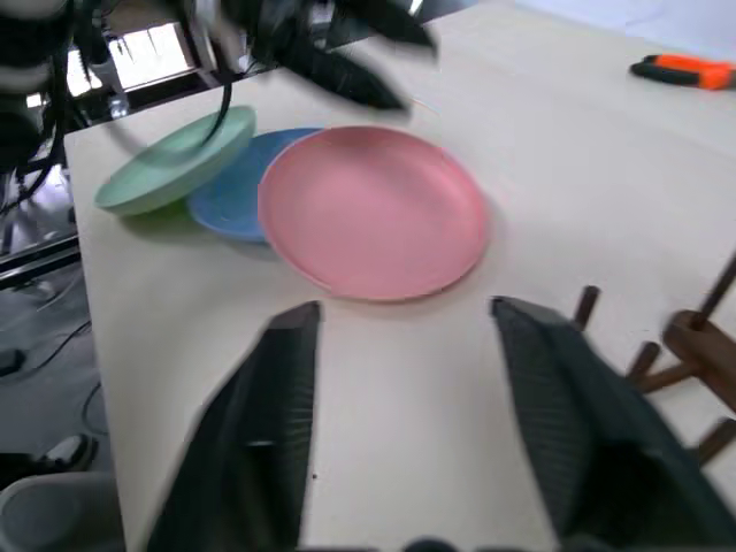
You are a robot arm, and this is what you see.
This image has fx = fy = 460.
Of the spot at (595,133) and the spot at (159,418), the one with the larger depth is the spot at (595,133).
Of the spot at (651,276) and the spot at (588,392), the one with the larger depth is the spot at (651,276).
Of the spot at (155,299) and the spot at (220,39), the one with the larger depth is the spot at (155,299).
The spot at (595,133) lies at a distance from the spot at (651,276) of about 19.8 centimeters.
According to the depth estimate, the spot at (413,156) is 41.6 centimeters from the camera.
